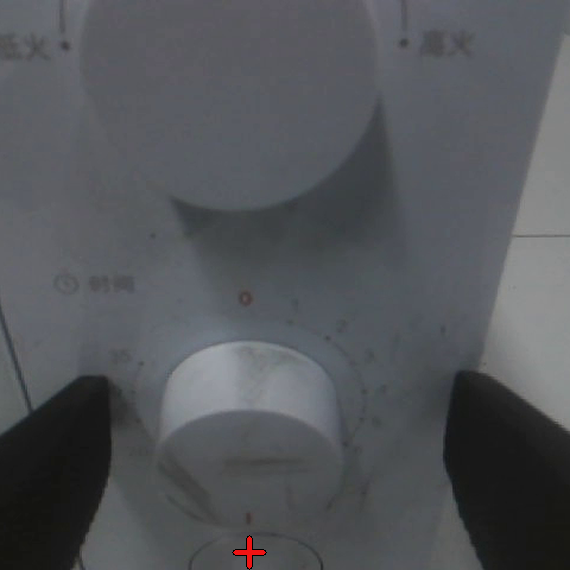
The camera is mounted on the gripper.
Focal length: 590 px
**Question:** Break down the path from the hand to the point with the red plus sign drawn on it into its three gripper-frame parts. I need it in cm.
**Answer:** 0.7 to the left, 5.2 down and 1.5 forward

